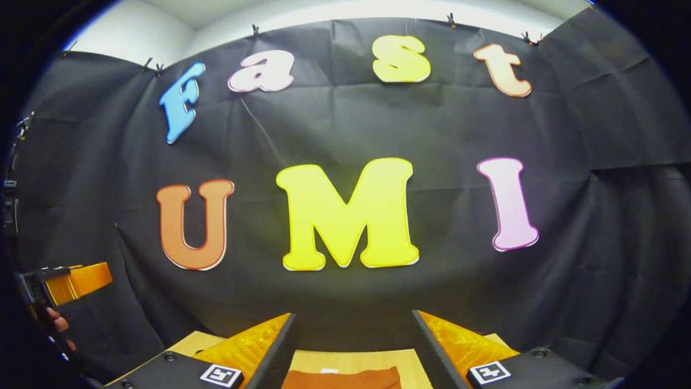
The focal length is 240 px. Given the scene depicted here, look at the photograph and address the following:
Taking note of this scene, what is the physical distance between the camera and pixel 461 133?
581 mm

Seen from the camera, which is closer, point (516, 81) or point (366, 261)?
point (366, 261)

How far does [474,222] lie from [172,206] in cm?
82.5

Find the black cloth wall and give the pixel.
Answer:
(617,185)

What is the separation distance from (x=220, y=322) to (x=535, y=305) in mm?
975

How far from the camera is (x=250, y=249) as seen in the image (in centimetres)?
54.6

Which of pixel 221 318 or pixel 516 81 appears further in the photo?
pixel 516 81

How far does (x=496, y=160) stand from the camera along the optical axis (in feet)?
1.838

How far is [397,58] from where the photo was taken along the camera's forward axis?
0.624 m

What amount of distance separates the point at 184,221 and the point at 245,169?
0.246 m

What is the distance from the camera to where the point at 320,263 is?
0.531m

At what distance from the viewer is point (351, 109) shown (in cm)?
59.4

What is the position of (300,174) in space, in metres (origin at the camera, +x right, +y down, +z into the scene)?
(-0.108, -0.055, 0.565)

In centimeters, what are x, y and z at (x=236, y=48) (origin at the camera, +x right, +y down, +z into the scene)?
(-38.3, -59.0, 61.5)

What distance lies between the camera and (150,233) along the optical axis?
1.731 ft

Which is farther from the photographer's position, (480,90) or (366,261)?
(480,90)

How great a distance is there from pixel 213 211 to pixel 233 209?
64mm

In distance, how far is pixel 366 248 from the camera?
52.8 centimetres
